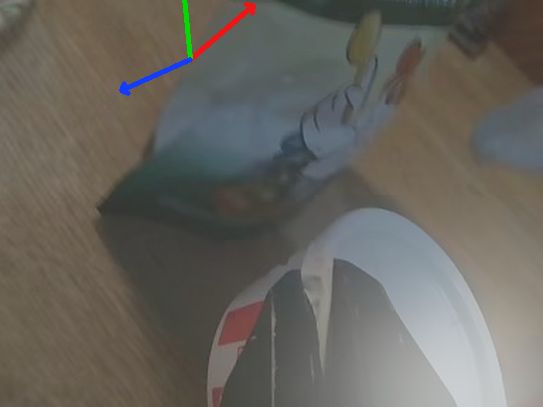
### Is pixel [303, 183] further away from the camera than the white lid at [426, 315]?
Yes

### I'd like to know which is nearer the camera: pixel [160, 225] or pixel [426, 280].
Pixel [426, 280]

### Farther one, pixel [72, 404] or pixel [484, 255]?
Pixel [484, 255]

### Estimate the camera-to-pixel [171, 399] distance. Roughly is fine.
6 in

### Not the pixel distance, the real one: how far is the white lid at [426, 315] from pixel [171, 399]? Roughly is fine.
3 in

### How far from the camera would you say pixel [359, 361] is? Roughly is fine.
3 in

